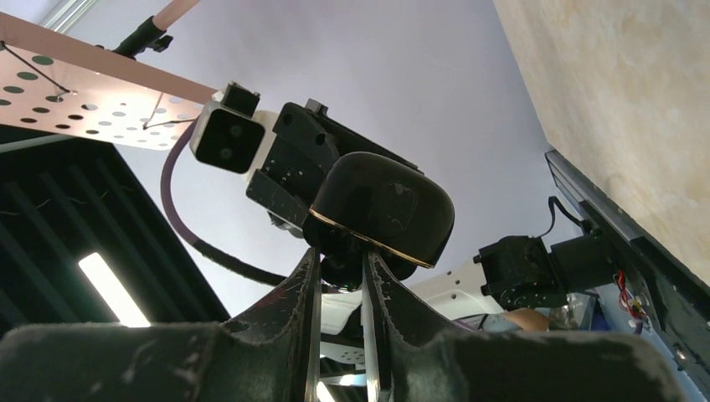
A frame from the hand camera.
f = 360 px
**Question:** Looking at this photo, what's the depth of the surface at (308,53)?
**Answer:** The surface at (308,53) sits about 0.723 m away.

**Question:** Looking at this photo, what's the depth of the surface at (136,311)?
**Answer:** The surface at (136,311) sits about 2.372 m away.

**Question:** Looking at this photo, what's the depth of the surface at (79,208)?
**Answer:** The surface at (79,208) sits about 2.230 m away.

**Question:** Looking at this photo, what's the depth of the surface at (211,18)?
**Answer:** The surface at (211,18) sits about 0.742 m away.

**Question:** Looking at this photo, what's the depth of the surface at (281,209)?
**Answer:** The surface at (281,209) sits about 0.228 m away.

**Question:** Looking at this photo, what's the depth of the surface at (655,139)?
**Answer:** The surface at (655,139) sits about 0.224 m away.

